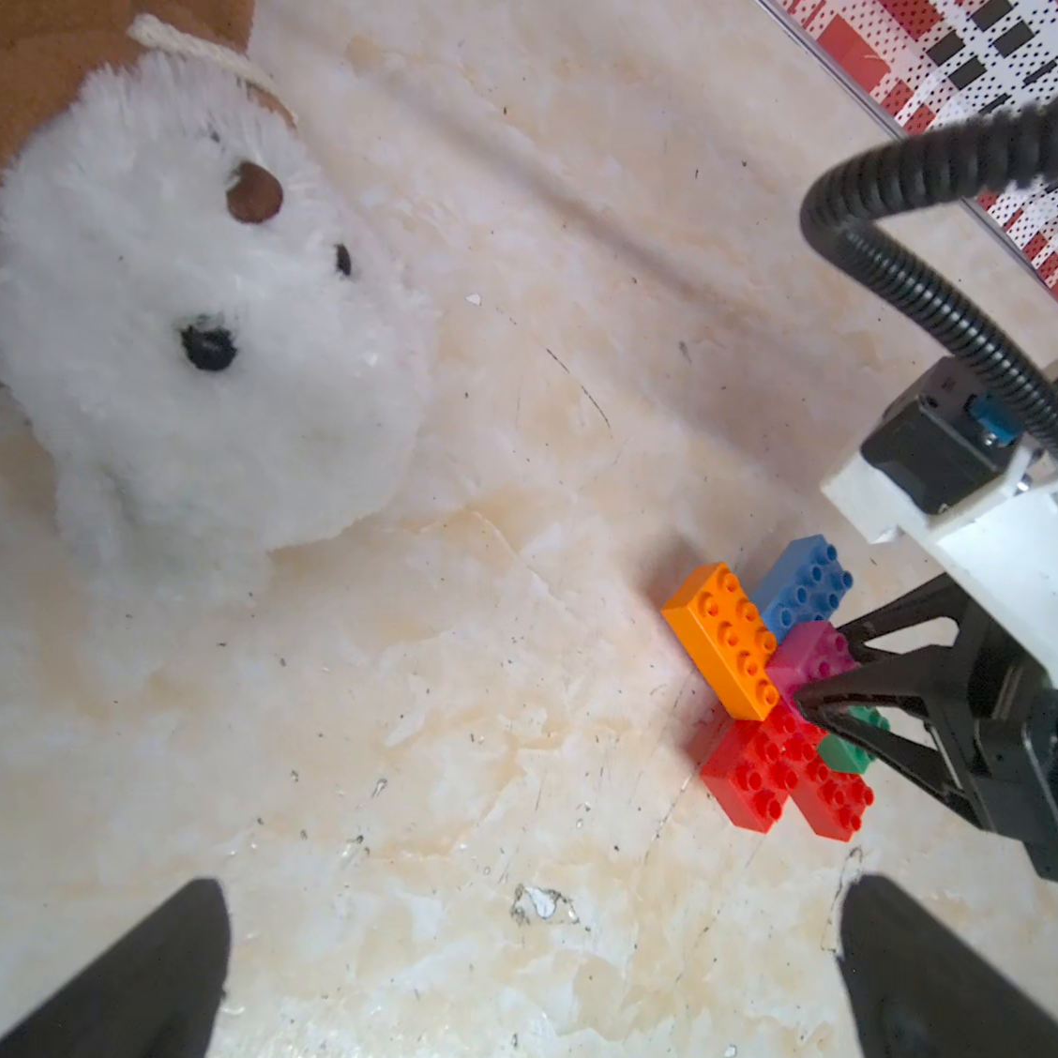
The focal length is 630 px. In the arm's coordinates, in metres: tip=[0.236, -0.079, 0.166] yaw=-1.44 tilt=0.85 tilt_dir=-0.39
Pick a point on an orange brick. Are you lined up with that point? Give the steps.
Orange brick: pixel (714, 619)
Spot straight below the gripper: (318, 803)
Offset right in the picture ≈ 0.158 m
Offset up in the picture ≈ 0.069 m
Picture right, in the arm's axes = (cos(yaw), sin(yaw)) = (cos(-1.44), sin(-1.44)) = (0.130, -0.991)
Picture up, in the arm's axes = (-sin(yaw), cos(yaw)) = (0.991, 0.130)
Move = offset right × picture right + offset up × picture up = 0.158 × (0.130, -0.991) + 0.069 × (0.991, 0.130) = (0.089, -0.148) m
New position = tip + move = (0.236, -0.079) + (0.089, -0.148) = (0.325, -0.227) m
Length of the move = √(0.089² + (-0.148)²) = 0.173 m
Lined up (within 0.02 m)? 0.173 ≥ 0.02, so no
